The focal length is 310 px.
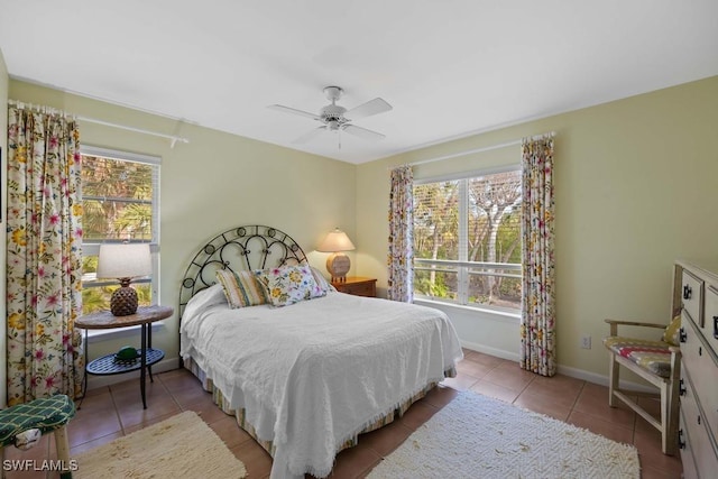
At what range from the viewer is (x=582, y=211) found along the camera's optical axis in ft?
9.42

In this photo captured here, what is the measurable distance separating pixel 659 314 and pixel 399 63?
2851 millimetres

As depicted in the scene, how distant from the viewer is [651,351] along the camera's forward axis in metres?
2.16

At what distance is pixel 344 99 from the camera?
105 inches

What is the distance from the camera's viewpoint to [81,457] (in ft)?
6.09

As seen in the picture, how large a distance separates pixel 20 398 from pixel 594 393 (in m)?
4.51

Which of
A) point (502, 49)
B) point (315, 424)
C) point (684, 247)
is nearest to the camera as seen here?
point (315, 424)

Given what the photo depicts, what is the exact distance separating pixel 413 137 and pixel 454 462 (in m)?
3.17

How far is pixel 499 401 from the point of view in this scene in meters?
2.52

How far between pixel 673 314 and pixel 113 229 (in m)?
4.69

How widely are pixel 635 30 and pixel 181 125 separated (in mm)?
3682

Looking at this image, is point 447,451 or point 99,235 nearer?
point 447,451

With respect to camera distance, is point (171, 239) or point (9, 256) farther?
point (171, 239)

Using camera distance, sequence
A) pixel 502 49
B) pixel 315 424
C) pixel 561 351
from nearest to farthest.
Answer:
pixel 315 424
pixel 502 49
pixel 561 351

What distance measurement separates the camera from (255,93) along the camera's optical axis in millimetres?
2584

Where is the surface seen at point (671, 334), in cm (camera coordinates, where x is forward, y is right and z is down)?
(222, 225, 69)

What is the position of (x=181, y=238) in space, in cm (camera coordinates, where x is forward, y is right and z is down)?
(314, -181, -1)

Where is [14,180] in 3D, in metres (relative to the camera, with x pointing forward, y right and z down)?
(2.25, -2.52, -0.43)

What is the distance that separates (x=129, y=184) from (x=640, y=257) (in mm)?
4564

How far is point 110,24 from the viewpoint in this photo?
69.2 inches

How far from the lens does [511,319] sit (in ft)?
11.0

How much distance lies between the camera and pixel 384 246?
14.8 ft

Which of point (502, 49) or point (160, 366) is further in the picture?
point (160, 366)
